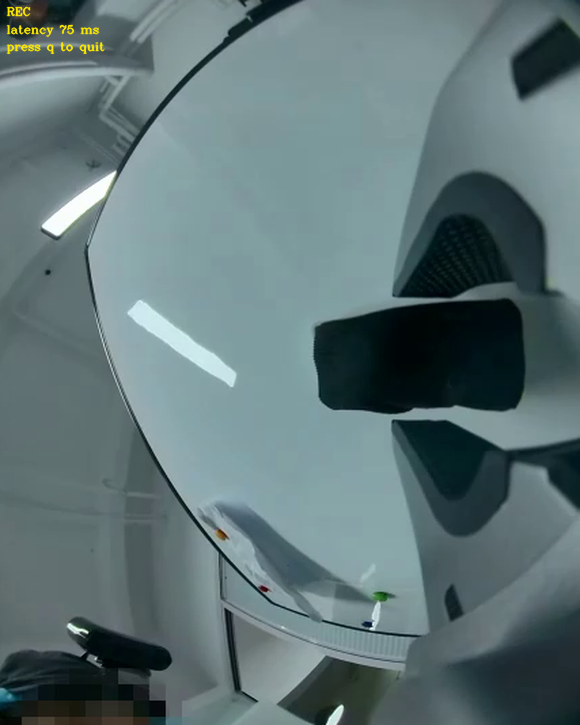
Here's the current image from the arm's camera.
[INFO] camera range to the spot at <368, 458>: 160 mm
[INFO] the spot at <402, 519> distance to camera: 159 mm
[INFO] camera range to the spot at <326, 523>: 208 mm
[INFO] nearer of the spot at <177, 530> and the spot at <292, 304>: the spot at <292, 304>
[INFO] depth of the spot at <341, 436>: 166 mm
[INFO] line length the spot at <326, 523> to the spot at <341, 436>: 138 mm
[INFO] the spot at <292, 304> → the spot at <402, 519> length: 229 mm
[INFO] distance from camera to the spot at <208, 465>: 289 mm
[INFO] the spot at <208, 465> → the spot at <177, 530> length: 1762 mm
